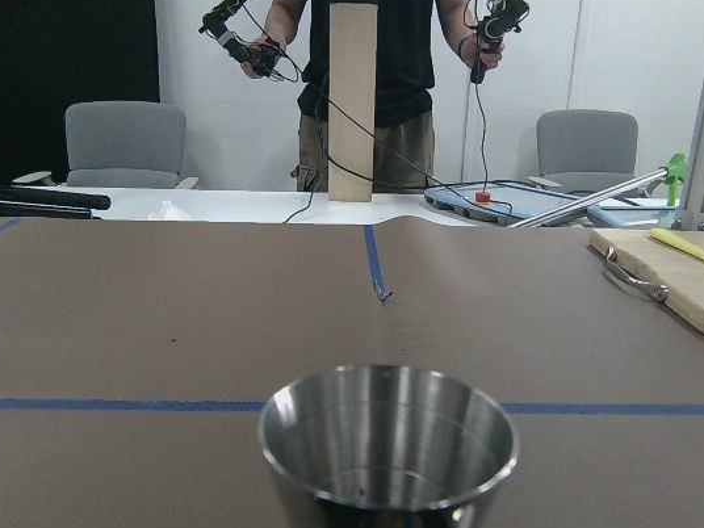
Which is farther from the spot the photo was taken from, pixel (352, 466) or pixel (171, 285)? Pixel (171, 285).
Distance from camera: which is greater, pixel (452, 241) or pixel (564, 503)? Pixel (452, 241).
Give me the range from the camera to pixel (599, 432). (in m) 0.321 m.
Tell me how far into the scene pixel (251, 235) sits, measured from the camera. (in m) 0.668 m.
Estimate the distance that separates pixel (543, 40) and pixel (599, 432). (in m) 2.462 m.
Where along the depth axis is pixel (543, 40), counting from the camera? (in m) 2.477 m.
